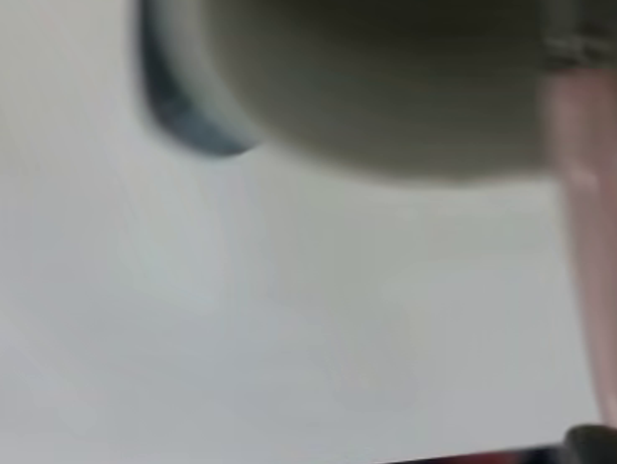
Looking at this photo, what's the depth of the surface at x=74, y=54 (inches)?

~10.6 in

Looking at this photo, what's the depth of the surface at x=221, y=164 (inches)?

~12.6 in

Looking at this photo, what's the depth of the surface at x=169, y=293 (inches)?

~15.9 in

